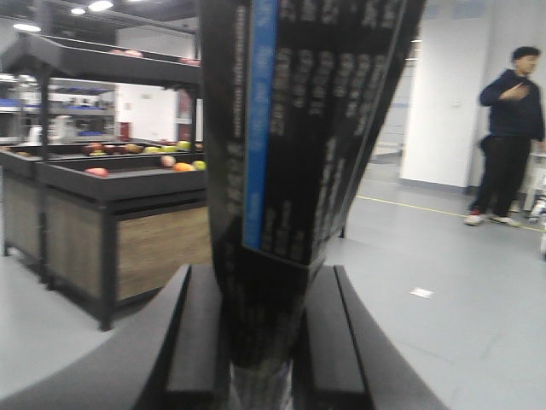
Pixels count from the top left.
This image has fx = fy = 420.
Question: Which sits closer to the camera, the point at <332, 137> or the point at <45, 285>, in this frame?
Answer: point at <332, 137>

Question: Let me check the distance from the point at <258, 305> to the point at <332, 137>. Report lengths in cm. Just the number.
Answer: 4.2

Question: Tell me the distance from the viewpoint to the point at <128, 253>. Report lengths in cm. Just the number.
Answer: 203.0

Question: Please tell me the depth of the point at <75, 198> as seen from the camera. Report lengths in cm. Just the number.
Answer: 205.7

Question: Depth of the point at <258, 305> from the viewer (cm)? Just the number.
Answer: 8.6

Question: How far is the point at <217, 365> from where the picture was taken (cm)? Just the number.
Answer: 8.0

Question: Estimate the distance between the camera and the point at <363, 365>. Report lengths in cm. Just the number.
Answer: 7.6

